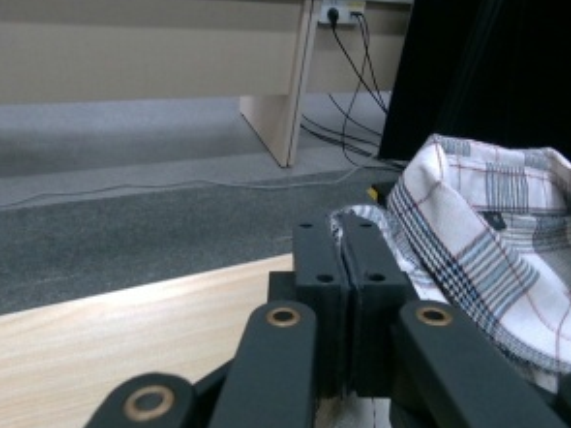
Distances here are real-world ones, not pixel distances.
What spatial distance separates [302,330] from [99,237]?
1395mm

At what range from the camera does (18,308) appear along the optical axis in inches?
42.38

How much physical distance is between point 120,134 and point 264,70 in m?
0.77

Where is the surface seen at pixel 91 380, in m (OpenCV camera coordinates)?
(-0.120, 0.103, 0.260)

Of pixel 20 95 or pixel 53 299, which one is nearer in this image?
pixel 53 299

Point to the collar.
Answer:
[486,194]

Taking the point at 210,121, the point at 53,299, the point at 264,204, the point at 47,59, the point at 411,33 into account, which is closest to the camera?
the point at 53,299

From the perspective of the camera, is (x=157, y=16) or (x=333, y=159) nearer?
(x=157, y=16)

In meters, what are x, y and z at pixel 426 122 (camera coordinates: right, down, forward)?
(0.532, -0.342, 1.566)

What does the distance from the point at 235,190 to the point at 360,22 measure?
770 mm

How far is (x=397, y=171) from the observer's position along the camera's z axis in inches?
75.24

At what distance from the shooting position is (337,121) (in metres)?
2.25

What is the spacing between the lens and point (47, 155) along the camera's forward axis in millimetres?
1664

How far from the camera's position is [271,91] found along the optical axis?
61.60 inches

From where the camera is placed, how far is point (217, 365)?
27.8cm

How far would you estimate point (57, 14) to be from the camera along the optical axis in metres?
1.16

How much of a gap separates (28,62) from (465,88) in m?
1.33

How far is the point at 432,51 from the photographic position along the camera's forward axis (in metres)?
1.41
